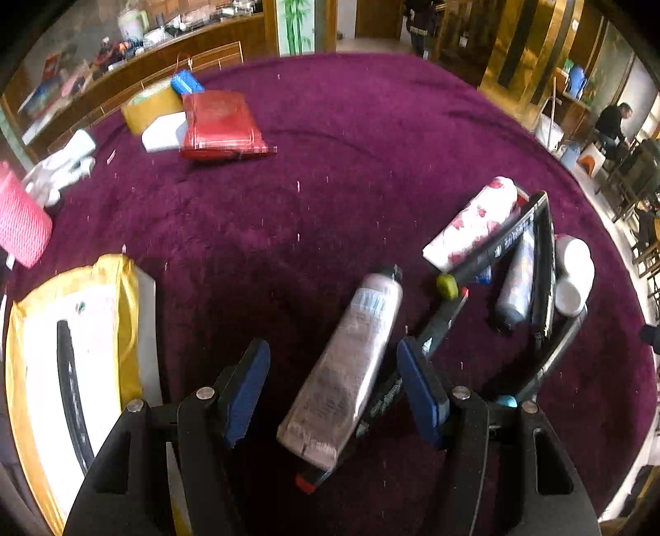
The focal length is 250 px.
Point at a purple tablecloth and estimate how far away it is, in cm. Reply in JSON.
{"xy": [330, 164], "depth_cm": 19.8}
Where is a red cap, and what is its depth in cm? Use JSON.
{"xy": [305, 484], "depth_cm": 9.2}
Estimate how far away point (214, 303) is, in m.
0.143
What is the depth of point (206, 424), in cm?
5.6
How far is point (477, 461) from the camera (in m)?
0.037
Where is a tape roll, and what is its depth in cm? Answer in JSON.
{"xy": [149, 105], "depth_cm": 21.4}
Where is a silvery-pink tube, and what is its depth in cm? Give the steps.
Location: (344, 366)
Edge pixels: (324, 350), (376, 377)
Span in pixels = √((376 - 324)² + (377 - 350)²) = 59 px
Real span ≈ 2.8 cm
Depth = focal length × real span / span in pixels = 250 × 2.8 / 59 = 11.9 cm
